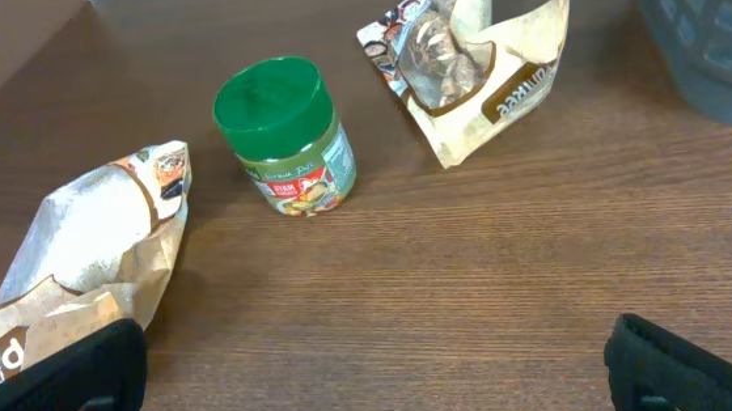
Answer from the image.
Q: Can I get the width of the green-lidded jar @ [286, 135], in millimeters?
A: 60 mm
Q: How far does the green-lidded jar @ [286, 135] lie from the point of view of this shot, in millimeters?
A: 231 mm
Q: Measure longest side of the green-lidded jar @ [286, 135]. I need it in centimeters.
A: 10.0 cm
